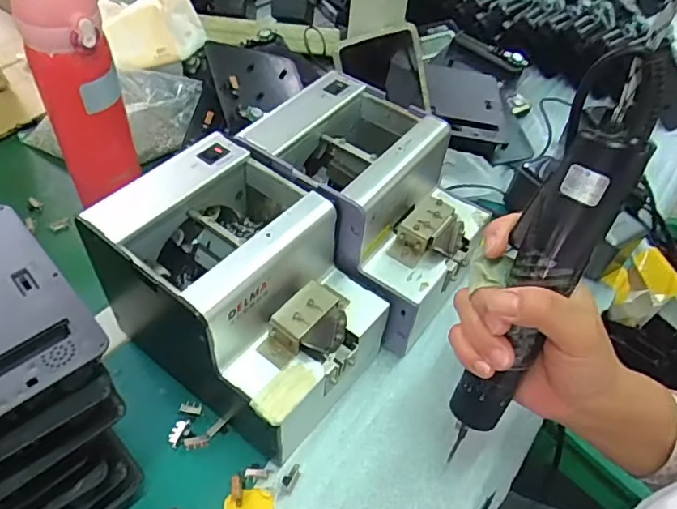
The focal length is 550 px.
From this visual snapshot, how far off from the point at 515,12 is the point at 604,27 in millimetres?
116

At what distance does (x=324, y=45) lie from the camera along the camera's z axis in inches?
28.60

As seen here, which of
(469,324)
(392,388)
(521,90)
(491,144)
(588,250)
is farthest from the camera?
(521,90)

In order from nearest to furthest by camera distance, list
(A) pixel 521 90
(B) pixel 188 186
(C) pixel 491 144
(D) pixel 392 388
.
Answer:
(B) pixel 188 186
(D) pixel 392 388
(C) pixel 491 144
(A) pixel 521 90

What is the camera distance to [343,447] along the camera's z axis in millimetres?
412

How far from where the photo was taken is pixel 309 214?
37.6cm

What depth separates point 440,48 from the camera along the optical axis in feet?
2.376

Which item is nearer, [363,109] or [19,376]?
[19,376]

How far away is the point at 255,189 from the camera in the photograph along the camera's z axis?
423mm

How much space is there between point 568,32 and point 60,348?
2.325 feet

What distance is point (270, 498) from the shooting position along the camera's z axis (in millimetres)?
386

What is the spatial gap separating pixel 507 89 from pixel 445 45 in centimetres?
10.7

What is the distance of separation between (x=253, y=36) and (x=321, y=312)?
48.6 centimetres

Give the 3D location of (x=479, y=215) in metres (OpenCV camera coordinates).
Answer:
(0.119, -0.033, 0.465)

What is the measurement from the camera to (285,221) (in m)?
0.366

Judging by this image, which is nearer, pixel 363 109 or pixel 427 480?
pixel 427 480

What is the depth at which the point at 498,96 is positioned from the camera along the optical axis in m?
0.662

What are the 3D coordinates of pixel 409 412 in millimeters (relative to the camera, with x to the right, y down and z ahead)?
(56, 124, 432)

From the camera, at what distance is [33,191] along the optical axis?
630mm

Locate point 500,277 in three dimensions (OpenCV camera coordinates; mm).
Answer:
(97, 14, 331)

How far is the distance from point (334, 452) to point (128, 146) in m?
0.346

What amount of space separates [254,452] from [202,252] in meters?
0.153

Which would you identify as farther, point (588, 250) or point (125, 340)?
point (125, 340)
